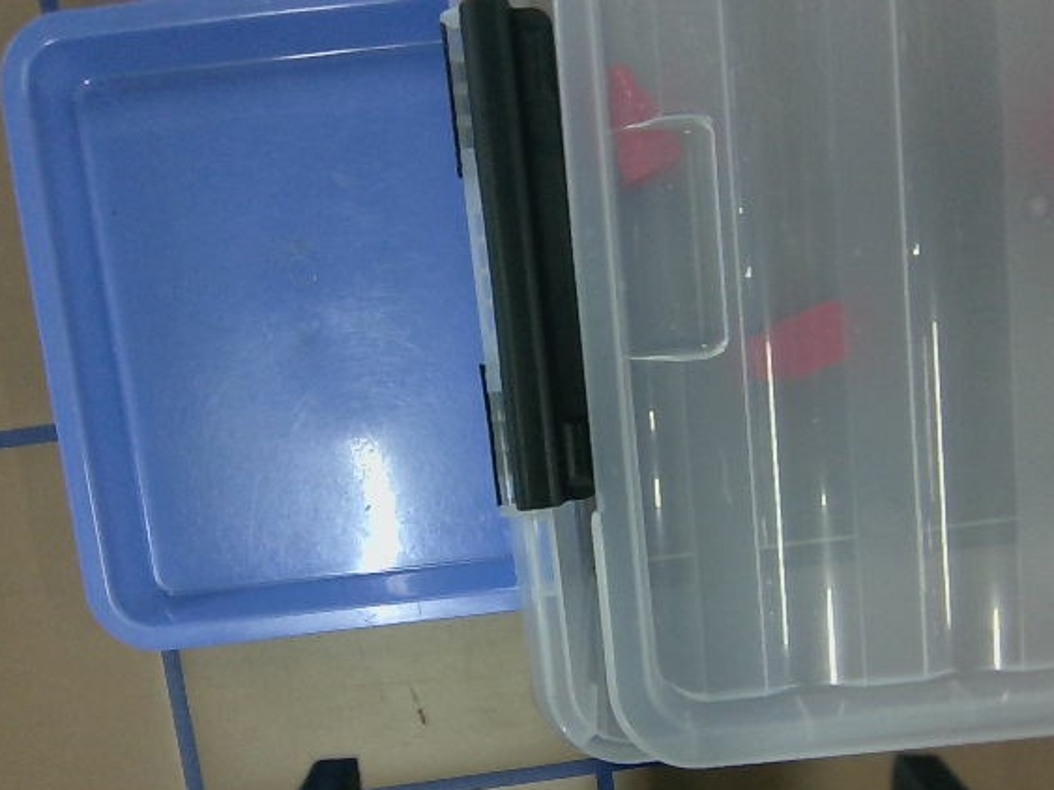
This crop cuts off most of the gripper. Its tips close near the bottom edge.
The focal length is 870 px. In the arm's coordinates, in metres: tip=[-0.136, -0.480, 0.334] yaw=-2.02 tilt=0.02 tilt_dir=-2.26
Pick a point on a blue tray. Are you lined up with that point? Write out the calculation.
Blue tray: at (242, 195)
Spot straight below the gripper: (590, 558)
Error right in the image ≈ -0.179 m
Error up in the image ≈ 0.162 m
Image right, in the arm's axes = (cos(yaw), sin(yaw)) = (cos(-2.02), sin(-2.02)) = (-0.434, -0.901)
Image up, in the arm's axes = (-sin(yaw), cos(yaw)) = (0.901, -0.434)
Move = error right · image right + error up · image up = -0.179 · (-0.434, -0.901) + 0.162 · (0.901, -0.434) = (0.224, 0.091) m
New position = tip + move = (-0.136, -0.480) + (0.224, 0.091) = (0.088, -0.389) m
Distance to move = √(0.224² + 0.091²) = 0.242 m
Lined up (within 0.02 m)? 0.242 ≥ 0.02, so no
